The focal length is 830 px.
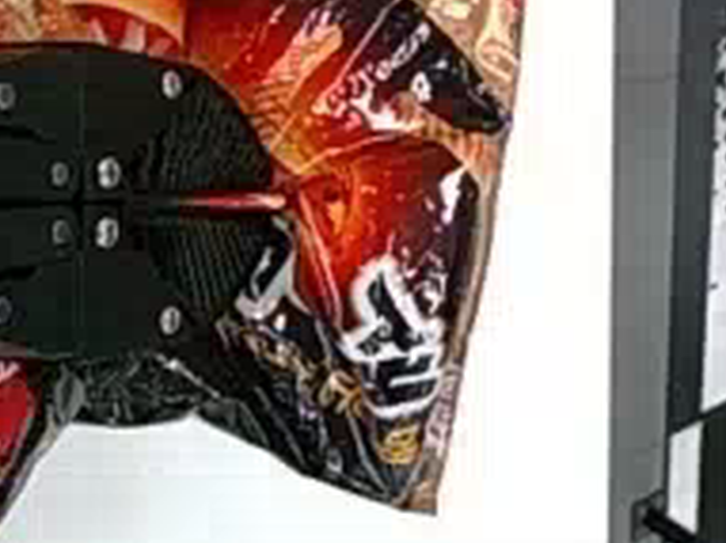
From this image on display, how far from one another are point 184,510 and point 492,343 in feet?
0.623

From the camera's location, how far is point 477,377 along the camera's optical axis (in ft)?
1.659

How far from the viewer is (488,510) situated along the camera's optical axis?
53.9 centimetres

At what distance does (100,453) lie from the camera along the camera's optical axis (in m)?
0.414

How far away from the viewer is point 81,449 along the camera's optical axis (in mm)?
409

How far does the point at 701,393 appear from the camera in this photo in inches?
71.45

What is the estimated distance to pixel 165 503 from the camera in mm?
434

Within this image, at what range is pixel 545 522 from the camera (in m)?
0.567

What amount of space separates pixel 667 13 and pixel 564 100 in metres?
1.130

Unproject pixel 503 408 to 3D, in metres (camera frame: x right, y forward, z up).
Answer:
(0.090, 0.522, -0.086)

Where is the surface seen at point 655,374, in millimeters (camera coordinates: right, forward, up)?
(630, 1718, -225)

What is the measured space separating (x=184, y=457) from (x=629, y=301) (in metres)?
1.342

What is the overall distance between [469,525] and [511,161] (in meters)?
0.235

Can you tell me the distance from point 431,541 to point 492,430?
0.076 meters

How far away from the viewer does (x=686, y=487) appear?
1.881m

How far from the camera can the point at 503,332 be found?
50.5 cm

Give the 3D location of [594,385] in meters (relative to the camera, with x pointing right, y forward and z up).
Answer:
(0.159, 0.555, -0.079)
